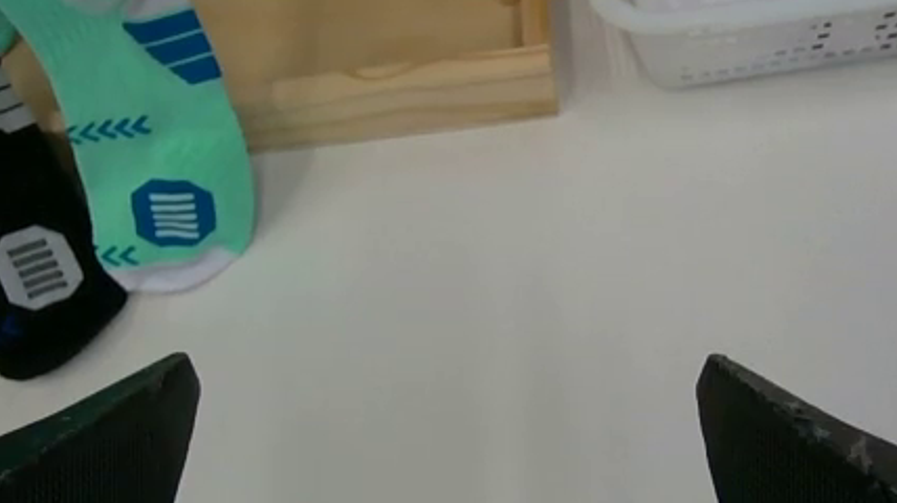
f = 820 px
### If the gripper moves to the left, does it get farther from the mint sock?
No.

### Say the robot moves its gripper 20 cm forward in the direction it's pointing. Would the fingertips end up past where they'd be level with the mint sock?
No.

